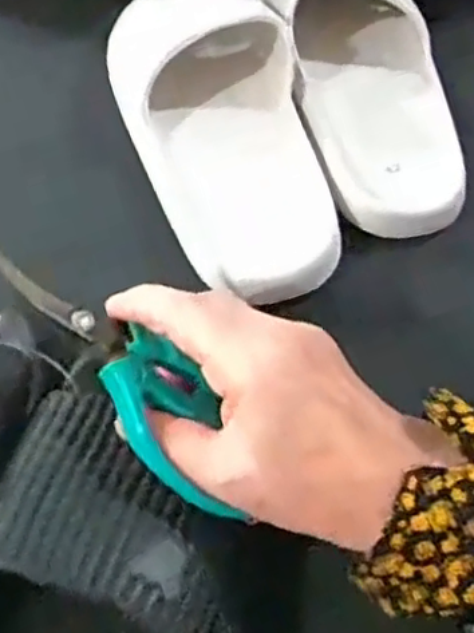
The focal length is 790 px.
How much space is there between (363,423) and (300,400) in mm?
30

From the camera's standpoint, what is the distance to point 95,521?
1.041 ft

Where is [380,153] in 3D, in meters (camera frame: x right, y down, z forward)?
(0.086, -0.097, 0.456)

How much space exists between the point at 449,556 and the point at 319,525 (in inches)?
1.93

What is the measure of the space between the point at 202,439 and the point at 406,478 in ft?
0.26

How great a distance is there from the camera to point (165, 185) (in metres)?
0.48

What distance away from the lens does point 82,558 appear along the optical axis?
306 millimetres

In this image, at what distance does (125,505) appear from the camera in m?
0.32

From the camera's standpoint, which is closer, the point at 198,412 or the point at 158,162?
the point at 198,412

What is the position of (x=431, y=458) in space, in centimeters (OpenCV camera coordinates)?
(7.6, 5.3, 32.0)

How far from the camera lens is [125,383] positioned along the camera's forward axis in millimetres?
326

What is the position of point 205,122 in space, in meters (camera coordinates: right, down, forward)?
(-0.021, -0.125, 0.498)

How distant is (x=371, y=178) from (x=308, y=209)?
0.135ft

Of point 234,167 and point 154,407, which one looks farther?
point 234,167

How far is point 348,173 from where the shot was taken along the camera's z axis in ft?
1.50

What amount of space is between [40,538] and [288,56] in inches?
12.32

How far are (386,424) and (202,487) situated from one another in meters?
0.07

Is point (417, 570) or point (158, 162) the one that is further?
point (158, 162)

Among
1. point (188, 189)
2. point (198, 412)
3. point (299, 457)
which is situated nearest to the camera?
point (299, 457)

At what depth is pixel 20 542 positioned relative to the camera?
0.31 m

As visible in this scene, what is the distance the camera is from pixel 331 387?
31.9 centimetres

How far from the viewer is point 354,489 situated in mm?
309

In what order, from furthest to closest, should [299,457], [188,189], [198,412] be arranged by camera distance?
[188,189], [198,412], [299,457]
